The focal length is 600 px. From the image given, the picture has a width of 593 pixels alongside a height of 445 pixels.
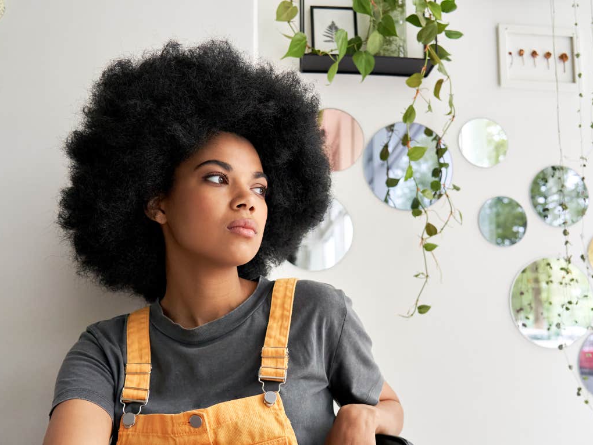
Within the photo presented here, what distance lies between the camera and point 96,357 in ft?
4.27

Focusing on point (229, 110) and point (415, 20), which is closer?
point (229, 110)

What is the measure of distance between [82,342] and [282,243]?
52 cm

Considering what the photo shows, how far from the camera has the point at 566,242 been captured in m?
2.00

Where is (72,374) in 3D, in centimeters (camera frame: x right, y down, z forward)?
(-45, 31, 125)

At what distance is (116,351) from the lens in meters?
1.32

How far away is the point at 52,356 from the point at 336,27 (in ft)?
4.12

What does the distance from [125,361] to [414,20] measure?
3.72 ft

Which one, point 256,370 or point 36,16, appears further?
point 36,16

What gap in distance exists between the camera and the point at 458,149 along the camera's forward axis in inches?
77.9

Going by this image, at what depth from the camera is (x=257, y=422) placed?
1216 millimetres

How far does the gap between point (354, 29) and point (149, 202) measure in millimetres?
949

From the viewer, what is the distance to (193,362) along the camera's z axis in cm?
130

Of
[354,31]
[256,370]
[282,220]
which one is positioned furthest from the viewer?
[354,31]

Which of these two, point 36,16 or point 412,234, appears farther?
point 412,234

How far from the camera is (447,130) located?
1992 mm

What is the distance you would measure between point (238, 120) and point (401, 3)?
83 centimetres

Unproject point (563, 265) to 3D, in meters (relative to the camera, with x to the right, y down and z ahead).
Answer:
(0.91, 0.15, 2.00)

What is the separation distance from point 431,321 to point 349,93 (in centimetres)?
78

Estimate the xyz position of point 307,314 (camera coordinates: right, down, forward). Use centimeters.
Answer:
(3, 21, 134)

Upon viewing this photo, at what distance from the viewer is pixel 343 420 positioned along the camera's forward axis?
122 centimetres

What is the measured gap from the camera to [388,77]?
1.97 meters

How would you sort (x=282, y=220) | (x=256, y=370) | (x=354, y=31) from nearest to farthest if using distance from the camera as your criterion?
(x=256, y=370) → (x=282, y=220) → (x=354, y=31)
